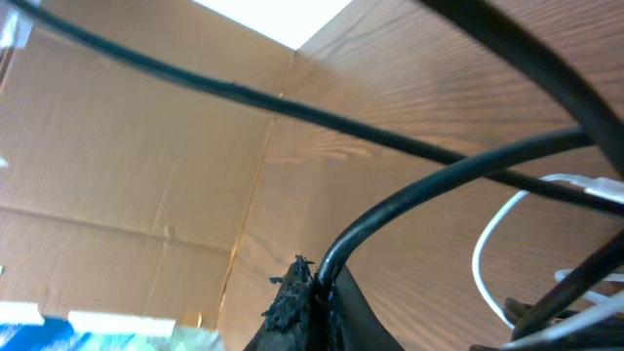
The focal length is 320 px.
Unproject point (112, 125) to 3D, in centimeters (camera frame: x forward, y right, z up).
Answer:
(73.4, -45.9, 11.4)

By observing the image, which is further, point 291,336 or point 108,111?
point 108,111

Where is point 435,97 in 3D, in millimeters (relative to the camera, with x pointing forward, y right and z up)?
(347, 139, 83)

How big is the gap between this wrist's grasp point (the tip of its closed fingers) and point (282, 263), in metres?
0.499

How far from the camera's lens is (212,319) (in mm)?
837

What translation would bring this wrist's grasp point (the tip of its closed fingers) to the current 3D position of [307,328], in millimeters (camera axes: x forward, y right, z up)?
(-32, 0, 4)

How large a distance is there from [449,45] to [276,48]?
63.4 centimetres

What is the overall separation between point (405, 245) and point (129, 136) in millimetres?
695

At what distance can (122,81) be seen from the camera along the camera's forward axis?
74.0 centimetres

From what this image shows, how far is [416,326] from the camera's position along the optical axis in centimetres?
28.3

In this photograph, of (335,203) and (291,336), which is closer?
(291,336)

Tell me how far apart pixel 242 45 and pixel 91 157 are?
18.31 inches

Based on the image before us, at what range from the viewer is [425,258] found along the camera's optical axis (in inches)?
11.66

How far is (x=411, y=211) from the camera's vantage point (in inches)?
12.97

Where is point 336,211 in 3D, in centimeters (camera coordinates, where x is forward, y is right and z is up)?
(46.1, 4.0, -5.4)

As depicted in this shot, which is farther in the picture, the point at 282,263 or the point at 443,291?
the point at 282,263

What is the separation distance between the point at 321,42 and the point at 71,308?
0.836 m

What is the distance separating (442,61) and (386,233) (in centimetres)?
20.3

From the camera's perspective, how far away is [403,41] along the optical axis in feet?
1.430

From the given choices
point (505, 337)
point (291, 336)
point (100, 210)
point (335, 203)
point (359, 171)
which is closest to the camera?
point (291, 336)

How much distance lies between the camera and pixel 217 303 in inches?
33.19

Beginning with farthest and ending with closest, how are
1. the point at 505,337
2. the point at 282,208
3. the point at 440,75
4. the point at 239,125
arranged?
the point at 239,125 → the point at 282,208 → the point at 440,75 → the point at 505,337

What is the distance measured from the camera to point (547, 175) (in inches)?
8.79

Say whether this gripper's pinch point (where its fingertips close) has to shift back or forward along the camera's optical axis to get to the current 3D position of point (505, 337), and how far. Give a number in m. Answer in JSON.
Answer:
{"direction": "forward", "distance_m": 0.122}

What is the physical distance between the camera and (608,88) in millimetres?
206

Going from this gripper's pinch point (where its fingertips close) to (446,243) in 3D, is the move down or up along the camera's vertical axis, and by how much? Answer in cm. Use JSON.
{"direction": "down", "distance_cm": 2.7}

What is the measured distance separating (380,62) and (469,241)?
1.007 feet
